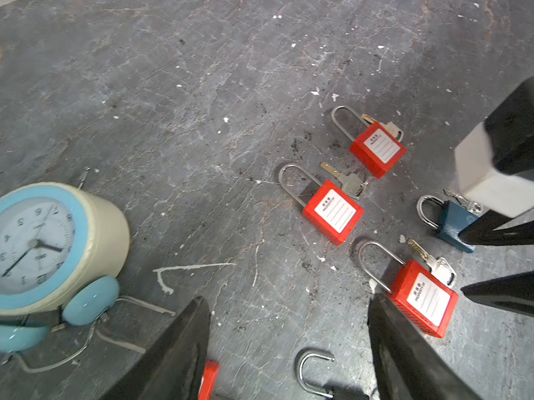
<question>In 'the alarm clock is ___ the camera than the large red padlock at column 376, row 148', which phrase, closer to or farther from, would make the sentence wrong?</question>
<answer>farther from</answer>
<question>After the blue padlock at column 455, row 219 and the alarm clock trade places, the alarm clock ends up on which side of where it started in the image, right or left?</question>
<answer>right</answer>
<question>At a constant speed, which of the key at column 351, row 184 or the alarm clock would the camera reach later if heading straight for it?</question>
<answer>the key</answer>
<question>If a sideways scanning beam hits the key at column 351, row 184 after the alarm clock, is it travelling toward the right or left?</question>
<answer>right</answer>
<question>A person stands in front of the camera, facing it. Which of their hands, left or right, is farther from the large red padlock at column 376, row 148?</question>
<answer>right</answer>
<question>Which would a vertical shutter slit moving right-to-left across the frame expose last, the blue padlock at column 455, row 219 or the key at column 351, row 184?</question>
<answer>the key</answer>
